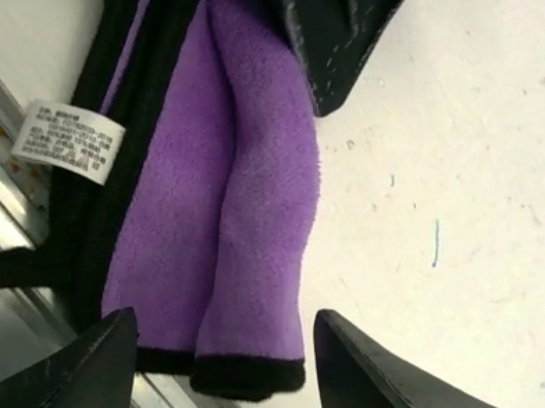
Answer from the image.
how far to the white care label from the fingertips
A. 3.8 centimeters
B. 7.5 centimeters
-> B
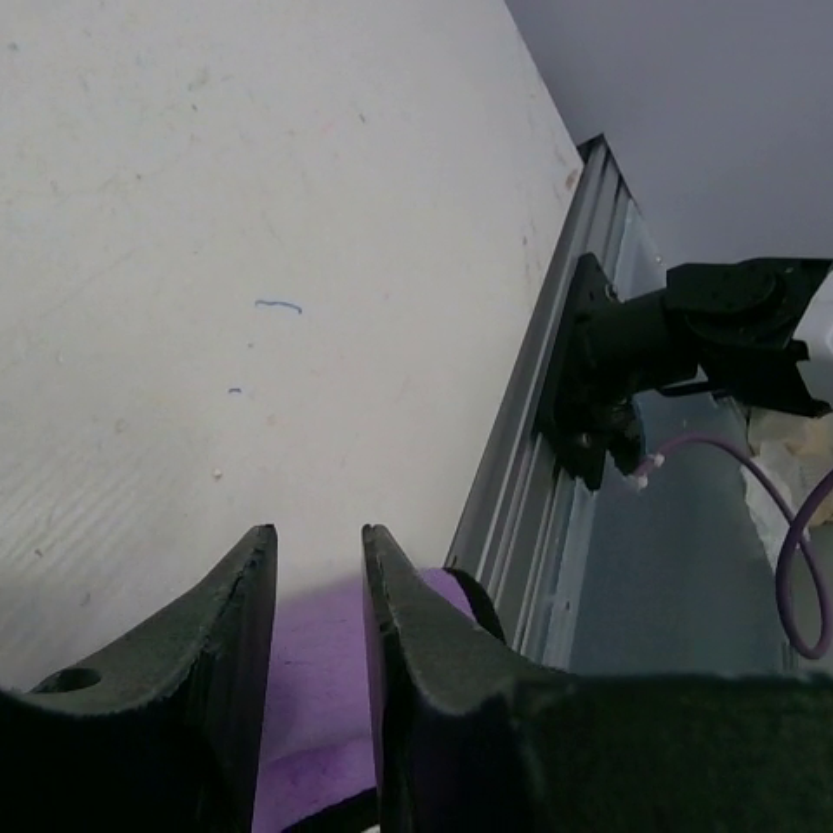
how far to the purple cloth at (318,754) from the fingertips
A. 14.4 centimeters
B. 8.4 centimeters
C. 4.9 centimeters
-> B
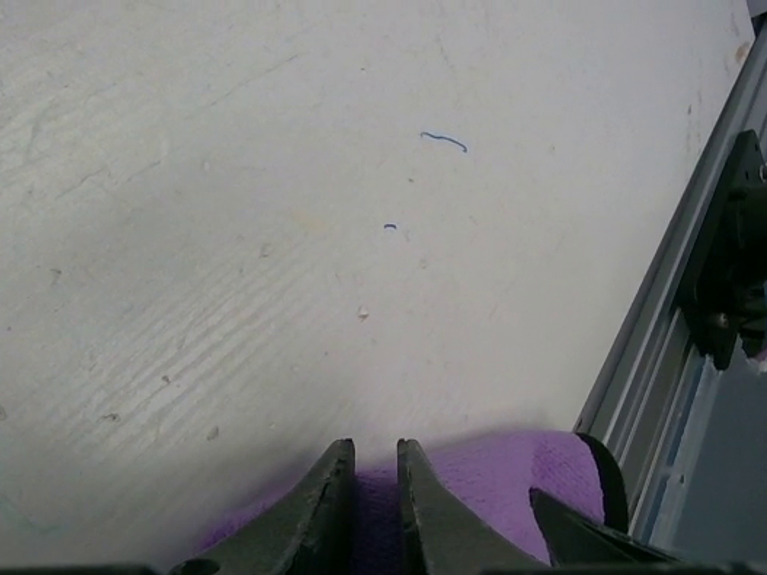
how far to the purple cloth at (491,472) from the fingertips
A. 1.3 centimeters
B. 2.7 centimeters
C. 5.7 centimeters
D. 0.6 centimeters
-> C
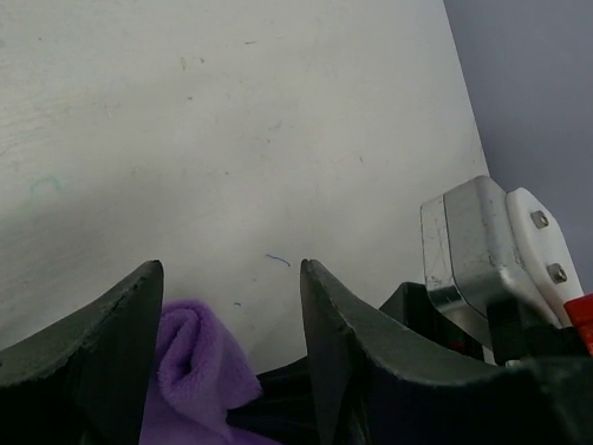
how far to the purple towel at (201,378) from the fingertips
A. 9.9 centimeters
B. 6.9 centimeters
-> B
